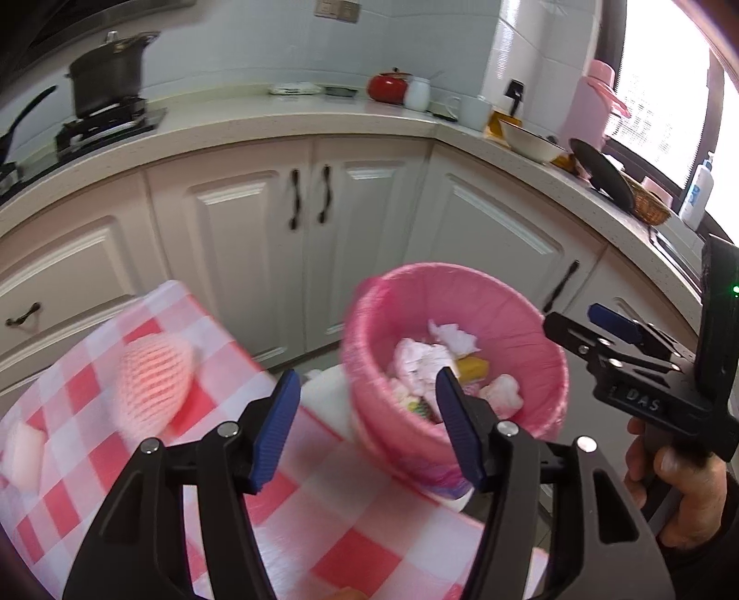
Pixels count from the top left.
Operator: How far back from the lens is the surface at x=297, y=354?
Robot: around 871 mm
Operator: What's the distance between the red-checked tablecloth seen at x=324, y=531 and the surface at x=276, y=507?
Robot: around 45 mm
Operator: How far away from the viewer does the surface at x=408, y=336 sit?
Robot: around 413 mm
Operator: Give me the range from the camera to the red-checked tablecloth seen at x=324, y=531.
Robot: around 178 mm
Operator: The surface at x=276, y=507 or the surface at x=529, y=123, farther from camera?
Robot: the surface at x=529, y=123
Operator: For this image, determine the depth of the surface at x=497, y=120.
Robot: around 601 mm
